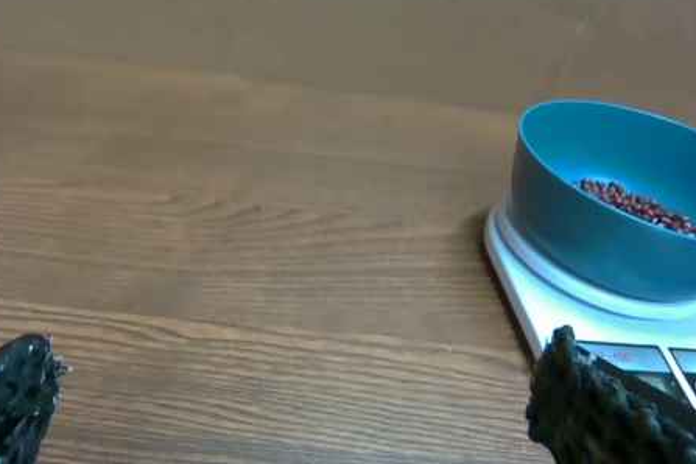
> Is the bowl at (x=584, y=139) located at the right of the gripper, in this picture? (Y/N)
Y.
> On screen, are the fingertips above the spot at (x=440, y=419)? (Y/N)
Y.
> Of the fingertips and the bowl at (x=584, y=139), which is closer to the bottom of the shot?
The fingertips.
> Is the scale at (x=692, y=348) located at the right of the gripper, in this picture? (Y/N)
Y.
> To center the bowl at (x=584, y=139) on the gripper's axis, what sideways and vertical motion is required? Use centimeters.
22.0 right, then 7.0 down
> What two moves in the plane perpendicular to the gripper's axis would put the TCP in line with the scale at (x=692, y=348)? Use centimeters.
23.4 right, then 14.8 down
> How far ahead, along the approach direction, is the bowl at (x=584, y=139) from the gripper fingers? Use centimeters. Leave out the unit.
30.0
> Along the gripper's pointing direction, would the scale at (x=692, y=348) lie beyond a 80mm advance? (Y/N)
Y.
